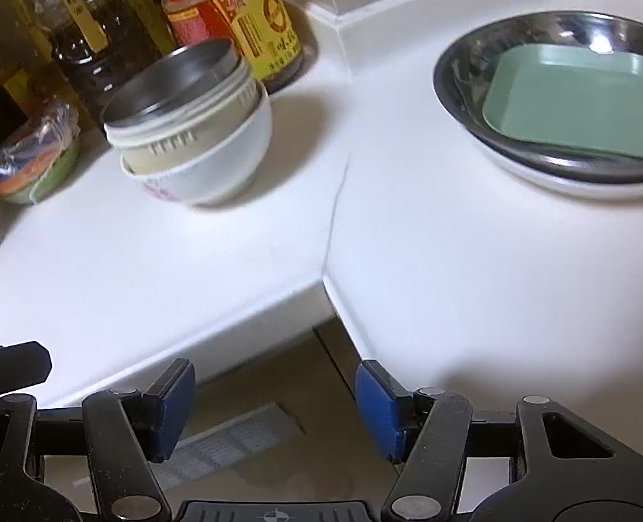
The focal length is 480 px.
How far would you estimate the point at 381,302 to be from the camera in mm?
266

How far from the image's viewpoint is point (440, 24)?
1.411 ft

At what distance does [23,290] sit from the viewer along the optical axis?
39.4 cm

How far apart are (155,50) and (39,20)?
14.5cm

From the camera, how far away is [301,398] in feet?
1.36

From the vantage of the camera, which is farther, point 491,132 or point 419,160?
point 419,160

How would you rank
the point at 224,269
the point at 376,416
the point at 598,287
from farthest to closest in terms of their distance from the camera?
1. the point at 224,269
2. the point at 598,287
3. the point at 376,416

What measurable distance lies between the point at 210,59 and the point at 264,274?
0.559 ft

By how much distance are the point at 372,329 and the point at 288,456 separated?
0.951ft

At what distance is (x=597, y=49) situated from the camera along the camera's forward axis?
313 millimetres

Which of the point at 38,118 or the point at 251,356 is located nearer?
the point at 251,356

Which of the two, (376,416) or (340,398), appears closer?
(376,416)

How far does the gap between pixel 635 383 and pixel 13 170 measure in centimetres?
57.2

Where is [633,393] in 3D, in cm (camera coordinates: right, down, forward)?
(14.9, 6.2, 18.5)

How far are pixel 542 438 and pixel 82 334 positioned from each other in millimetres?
333

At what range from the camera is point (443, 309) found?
0.25 metres

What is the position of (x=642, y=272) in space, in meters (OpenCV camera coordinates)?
(0.179, 0.007, 0.221)

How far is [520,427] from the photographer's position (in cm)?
8.0

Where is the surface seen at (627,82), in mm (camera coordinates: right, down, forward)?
(237, -133, 292)

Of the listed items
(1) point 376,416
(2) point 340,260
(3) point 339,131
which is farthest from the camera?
(3) point 339,131

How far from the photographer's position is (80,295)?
14.09 inches

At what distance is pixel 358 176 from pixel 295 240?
0.07 metres

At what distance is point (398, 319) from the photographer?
0.837ft
